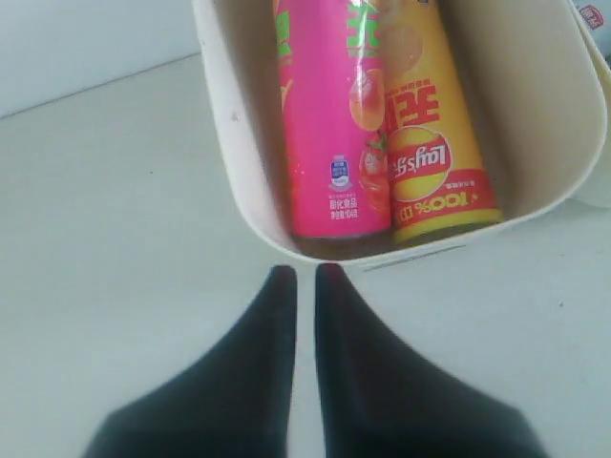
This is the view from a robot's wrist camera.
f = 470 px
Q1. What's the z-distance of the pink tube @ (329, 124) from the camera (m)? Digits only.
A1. 0.280

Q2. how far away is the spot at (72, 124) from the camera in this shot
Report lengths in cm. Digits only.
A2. 45.6

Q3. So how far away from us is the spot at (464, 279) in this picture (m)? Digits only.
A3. 0.346

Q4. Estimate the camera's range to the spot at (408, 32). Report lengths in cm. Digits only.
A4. 31.0

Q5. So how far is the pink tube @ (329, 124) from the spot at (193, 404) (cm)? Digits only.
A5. 23.2

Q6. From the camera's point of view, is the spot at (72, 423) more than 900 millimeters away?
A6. No.

